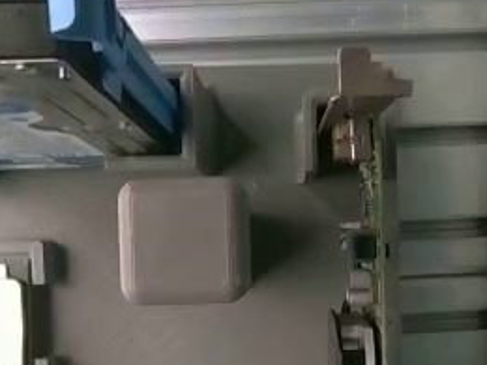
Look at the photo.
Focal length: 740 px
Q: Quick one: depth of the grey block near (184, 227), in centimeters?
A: 16.8 centimeters
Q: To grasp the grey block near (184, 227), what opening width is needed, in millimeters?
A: 30 millimeters
